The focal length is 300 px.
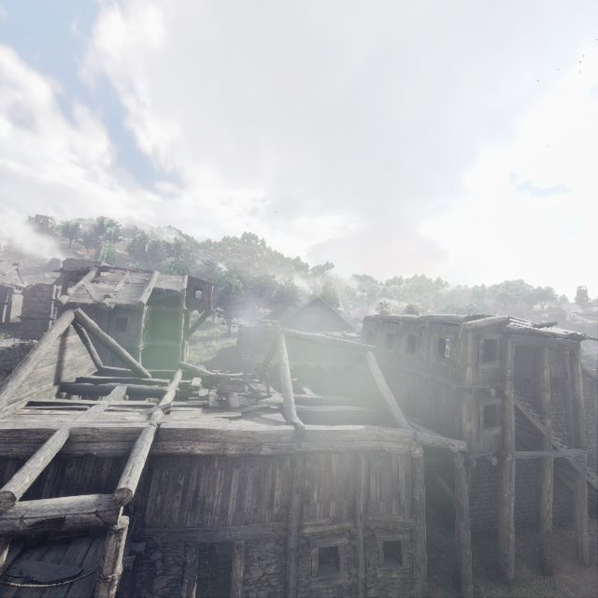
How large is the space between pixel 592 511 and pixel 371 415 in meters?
16.1

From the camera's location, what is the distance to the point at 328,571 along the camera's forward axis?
10.2 metres

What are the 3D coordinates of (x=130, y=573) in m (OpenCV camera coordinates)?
(-4.83, 7.85, 8.56)

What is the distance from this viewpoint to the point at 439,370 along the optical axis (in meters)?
14.2

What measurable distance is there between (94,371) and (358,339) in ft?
70.2

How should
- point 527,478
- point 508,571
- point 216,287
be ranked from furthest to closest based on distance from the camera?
point 216,287 > point 527,478 > point 508,571

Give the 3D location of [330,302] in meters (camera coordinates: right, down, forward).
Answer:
(5.11, 0.53, 48.84)

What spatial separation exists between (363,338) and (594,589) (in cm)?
1507

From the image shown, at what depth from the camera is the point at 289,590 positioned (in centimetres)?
957

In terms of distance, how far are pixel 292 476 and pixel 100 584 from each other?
17.8 ft

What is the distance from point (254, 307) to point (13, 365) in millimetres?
50477

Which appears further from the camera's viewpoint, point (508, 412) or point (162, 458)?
point (508, 412)

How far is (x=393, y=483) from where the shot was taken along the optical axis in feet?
36.1

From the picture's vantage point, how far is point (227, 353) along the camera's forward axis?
36.4 meters

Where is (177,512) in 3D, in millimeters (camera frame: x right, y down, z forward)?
(-3661, 6460, 9047)

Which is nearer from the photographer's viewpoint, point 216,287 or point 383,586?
point 383,586

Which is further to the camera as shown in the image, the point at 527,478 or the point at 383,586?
the point at 527,478

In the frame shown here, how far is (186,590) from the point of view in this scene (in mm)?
8875

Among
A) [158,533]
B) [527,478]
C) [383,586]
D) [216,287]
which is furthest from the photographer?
[216,287]

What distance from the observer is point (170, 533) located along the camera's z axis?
8.94 m

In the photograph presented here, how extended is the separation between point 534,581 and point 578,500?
4341mm

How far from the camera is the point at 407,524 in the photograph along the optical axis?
1092 cm

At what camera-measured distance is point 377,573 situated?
10422mm
